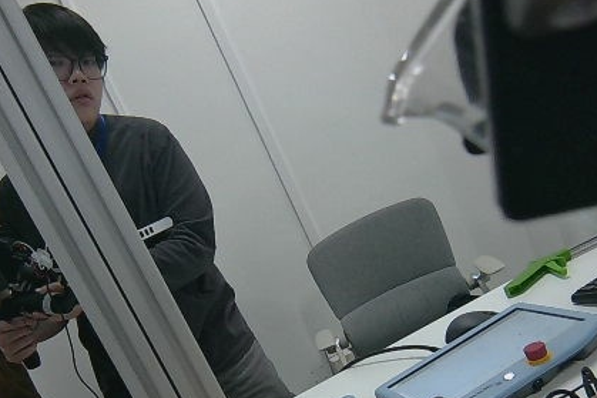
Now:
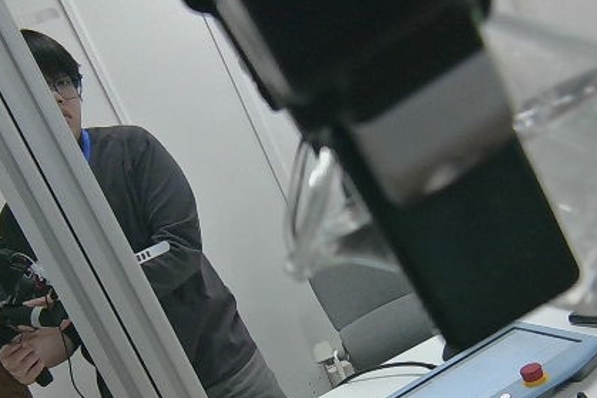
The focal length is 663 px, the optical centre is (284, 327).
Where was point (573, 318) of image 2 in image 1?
[576, 298]
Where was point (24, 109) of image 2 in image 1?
[26, 85]
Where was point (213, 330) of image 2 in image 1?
[212, 322]
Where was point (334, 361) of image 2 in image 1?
[335, 349]
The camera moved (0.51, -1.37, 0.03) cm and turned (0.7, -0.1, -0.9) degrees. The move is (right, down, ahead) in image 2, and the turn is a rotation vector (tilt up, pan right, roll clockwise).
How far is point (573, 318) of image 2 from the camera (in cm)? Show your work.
Match in image 1: (576, 298)
Lens distortion: small
Corrected for the turn = (576, 298) rotated by (-0.7, 0.1, 0.9) degrees = (578, 311)
Shift in y = 311 - 318 = -7 px, too small to triangulate
Estimated depth ≈ 107.6 cm
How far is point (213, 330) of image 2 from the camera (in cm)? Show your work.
Match in image 1: (212, 322)
Lens distortion: small
Corrected for the turn = (212, 322) rotated by (-0.7, 0.1, 0.9) degrees = (213, 329)
Shift in y = 329 - 330 = -1 px, too small to triangulate
Estimated depth ≈ 149.5 cm
